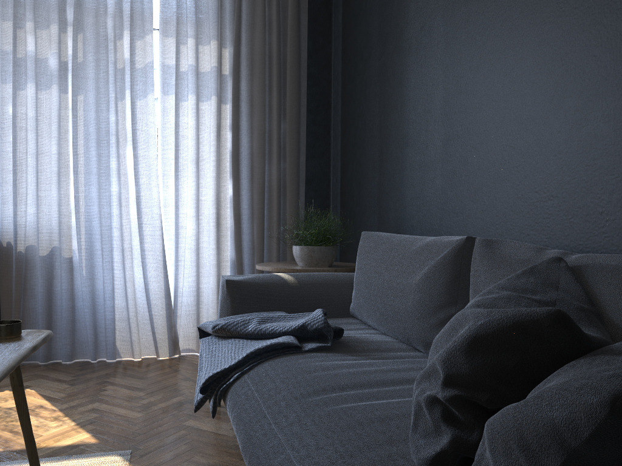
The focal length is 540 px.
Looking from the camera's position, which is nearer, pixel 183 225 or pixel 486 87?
pixel 486 87

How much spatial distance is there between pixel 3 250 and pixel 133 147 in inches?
37.4

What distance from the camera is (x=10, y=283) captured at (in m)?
3.13

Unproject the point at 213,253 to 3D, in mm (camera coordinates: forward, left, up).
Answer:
(3441, 623, -75)

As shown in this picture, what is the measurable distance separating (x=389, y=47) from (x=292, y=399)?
83.9 inches

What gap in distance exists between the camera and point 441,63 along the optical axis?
91.0 inches

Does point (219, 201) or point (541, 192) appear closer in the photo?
point (541, 192)

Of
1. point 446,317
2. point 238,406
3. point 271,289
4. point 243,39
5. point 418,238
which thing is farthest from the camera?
point 243,39

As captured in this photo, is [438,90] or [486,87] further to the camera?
[438,90]

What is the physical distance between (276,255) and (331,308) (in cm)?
118

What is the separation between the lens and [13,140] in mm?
3073

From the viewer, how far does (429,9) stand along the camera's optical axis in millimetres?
2422

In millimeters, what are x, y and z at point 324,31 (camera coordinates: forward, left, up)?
(3766, -91, 1468)

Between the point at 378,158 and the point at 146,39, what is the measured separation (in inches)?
63.2

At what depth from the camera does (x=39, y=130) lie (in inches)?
122

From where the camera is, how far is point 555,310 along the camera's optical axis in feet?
2.34

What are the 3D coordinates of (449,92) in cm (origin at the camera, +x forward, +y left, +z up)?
(225, -58, 62)

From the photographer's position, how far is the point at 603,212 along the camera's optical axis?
1.46 m

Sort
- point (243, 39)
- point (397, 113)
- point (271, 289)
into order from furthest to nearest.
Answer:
point (243, 39) > point (397, 113) > point (271, 289)

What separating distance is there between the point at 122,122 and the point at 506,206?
231 centimetres

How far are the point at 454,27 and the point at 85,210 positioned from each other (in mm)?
2262

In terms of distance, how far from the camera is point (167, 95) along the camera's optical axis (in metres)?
3.32

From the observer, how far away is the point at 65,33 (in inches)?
123
